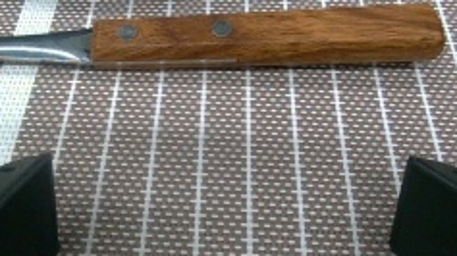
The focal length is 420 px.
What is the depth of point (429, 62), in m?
0.126
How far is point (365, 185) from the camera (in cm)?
10.7
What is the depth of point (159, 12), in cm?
13.7
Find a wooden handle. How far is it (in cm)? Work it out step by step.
Location: (376, 33)
Endpoints: (93, 45), (441, 31)
Apparent size = √((441 - 93)² + (45 - 31)²) = 348 px
Real size ≈ 9.7 cm
Depth = focal length × real size / apparent size = 420 × 9.7 / 348 = 11.7 cm
